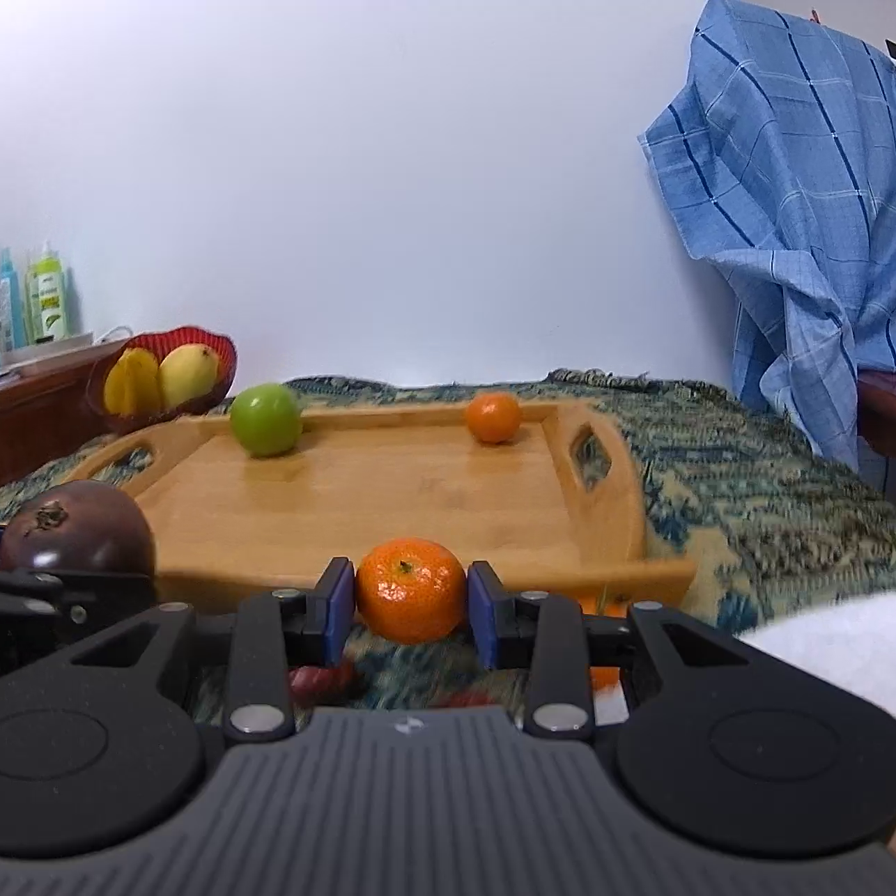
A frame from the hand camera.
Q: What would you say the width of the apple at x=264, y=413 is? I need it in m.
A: Probably around 0.057 metres.
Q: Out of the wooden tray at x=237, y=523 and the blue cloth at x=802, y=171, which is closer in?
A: That's the wooden tray.
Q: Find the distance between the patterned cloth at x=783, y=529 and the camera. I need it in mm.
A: Looks like 247 millimetres.
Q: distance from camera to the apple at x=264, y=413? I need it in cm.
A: It's 38.9 centimetres away.
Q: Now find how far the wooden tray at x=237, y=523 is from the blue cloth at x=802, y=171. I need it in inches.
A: Straight line: 31.7 inches.
